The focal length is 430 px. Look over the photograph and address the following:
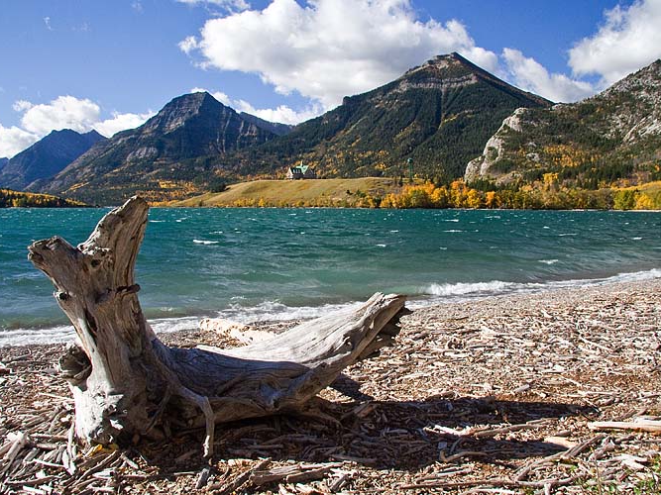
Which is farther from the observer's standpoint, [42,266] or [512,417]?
[512,417]

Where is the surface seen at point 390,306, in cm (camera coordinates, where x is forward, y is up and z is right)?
(564, -77, 79)

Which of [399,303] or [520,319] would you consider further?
[520,319]

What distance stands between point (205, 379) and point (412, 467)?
8.11 feet

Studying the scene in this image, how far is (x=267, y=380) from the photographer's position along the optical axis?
508 centimetres

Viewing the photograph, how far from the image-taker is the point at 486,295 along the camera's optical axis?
19.7 metres

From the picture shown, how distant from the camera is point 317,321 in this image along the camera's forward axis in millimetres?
6018

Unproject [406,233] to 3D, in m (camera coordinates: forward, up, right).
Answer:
(64.28, 2.11, 11.33)

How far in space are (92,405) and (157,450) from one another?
0.81 m

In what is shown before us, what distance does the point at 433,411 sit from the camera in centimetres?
574

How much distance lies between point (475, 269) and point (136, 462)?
1021 inches

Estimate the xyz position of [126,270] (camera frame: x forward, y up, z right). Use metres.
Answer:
(4.53, -0.25, -2.15)

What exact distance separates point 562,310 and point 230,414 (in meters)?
10.8

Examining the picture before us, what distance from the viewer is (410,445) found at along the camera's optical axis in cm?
485

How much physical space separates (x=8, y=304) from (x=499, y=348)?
751 inches

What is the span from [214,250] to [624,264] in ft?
110

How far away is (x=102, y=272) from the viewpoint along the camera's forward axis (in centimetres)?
427

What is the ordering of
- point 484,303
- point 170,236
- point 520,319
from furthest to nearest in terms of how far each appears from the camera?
point 170,236
point 484,303
point 520,319

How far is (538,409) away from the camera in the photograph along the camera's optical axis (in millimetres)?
5709

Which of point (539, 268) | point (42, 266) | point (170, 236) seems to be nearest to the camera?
point (42, 266)

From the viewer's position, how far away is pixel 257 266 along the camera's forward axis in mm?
30146

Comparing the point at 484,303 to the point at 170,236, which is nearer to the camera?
the point at 484,303

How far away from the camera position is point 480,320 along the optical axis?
11164 mm
